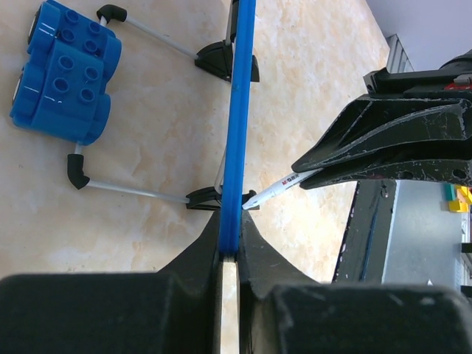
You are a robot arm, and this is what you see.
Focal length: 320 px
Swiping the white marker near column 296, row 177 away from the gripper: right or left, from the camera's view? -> Right
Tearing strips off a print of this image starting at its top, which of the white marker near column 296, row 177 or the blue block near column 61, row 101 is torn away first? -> The blue block
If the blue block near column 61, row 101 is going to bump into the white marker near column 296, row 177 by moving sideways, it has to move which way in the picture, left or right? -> Right
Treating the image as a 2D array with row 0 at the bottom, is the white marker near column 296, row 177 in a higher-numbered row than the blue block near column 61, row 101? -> No
